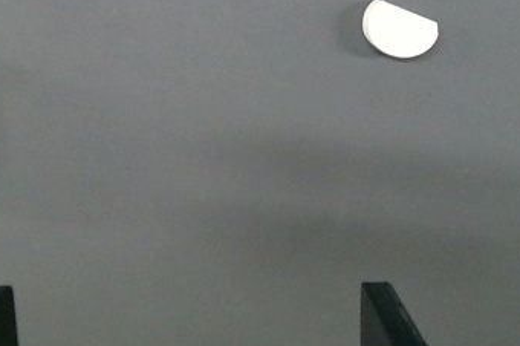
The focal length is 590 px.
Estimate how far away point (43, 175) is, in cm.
59.2
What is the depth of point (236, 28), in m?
0.55
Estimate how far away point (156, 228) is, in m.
0.60
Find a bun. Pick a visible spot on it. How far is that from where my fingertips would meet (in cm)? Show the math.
Where the fingertips would meet: at (190, 322), depth ≈ 16.4 cm
Bun: at (401, 28), depth ≈ 52.7 cm
Ahead = object depth - fingertip depth = 52.7 - 16.4 = 36.3 cm
Right of the fingertips ≈ 16.5 cm
Down from the fingertips ≈ -12.5 cm
Straight-line distance = √(ahead² + right² + down²) = √(36.3² + 16.5² + (-12.5)²) = 41.8 cm
